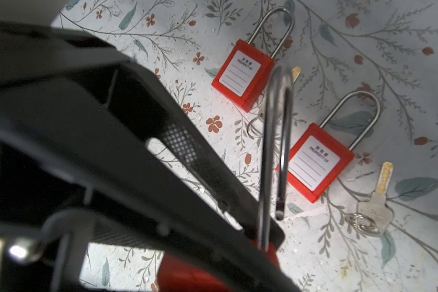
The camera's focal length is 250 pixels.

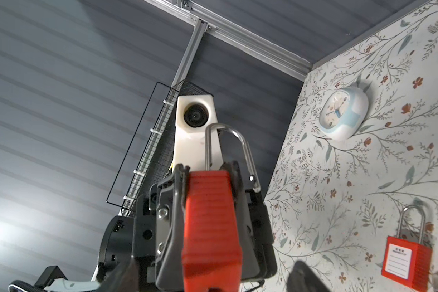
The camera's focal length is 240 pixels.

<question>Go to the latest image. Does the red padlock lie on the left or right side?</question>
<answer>right</answer>
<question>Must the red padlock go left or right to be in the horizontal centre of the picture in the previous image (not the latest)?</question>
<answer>left</answer>
